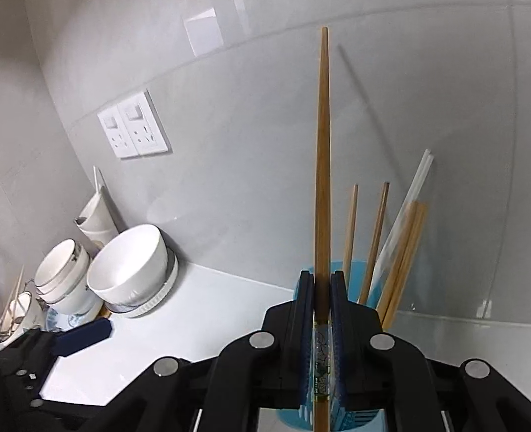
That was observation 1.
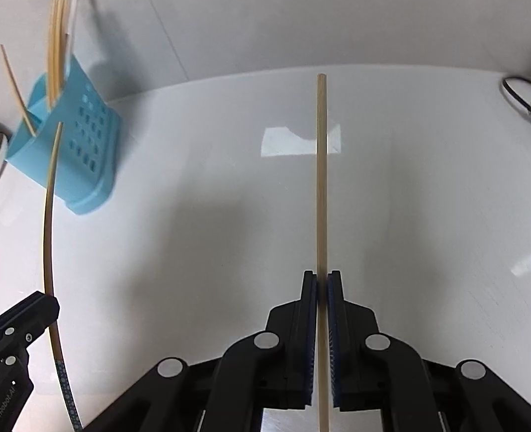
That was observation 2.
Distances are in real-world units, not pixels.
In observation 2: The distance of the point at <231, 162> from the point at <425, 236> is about 20.9cm.
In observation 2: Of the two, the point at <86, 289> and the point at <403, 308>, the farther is the point at <86, 289>.
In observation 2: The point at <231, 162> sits 32.4cm from the camera.
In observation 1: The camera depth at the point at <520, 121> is 15.1cm.
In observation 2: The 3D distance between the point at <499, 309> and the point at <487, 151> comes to 16.6cm.
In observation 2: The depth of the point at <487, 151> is 25.4cm.
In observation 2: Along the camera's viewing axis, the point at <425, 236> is 24.1cm out.
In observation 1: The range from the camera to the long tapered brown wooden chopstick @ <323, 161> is 14.1cm.
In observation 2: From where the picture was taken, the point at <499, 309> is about 19.6cm away.
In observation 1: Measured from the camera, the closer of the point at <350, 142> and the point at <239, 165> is the point at <350, 142>.
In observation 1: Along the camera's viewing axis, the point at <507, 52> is 13.0cm out.
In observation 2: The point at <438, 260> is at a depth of 22.9cm.
